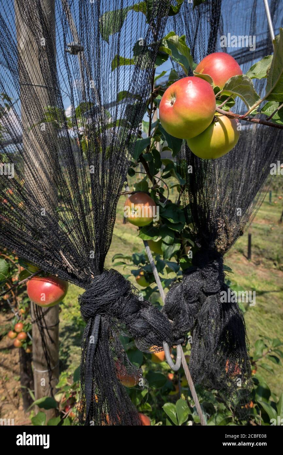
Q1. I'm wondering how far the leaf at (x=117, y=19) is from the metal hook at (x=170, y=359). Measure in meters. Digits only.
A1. 0.523

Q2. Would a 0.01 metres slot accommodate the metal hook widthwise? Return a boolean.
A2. false

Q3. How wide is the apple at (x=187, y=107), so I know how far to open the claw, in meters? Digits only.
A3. 0.078

